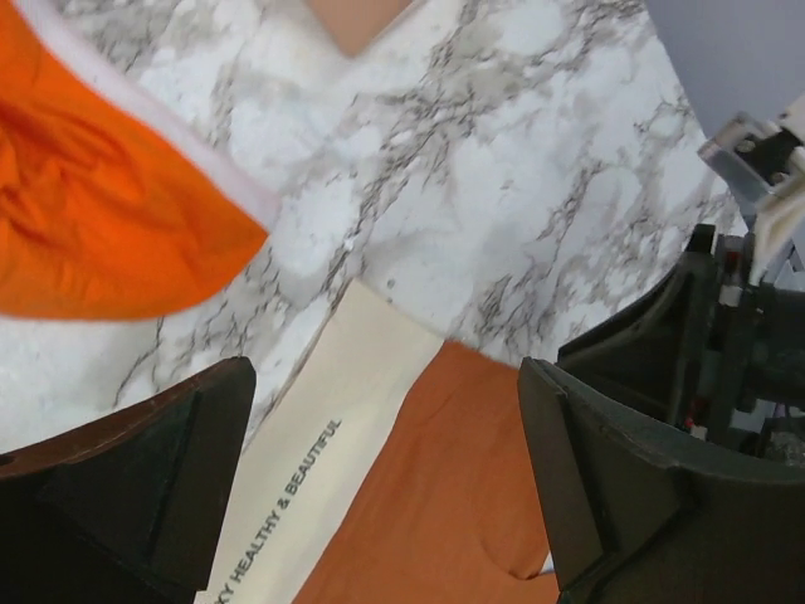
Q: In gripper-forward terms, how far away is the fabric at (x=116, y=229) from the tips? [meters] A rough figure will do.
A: 0.10 meters
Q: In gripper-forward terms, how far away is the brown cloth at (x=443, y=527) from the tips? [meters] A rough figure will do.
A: 0.02 meters
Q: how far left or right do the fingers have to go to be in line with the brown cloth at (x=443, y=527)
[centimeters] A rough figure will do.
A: Right: 3 centimeters
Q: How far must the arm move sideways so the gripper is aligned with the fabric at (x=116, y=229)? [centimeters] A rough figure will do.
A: Left: 13 centimeters
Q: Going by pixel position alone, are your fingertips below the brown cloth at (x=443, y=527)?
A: No
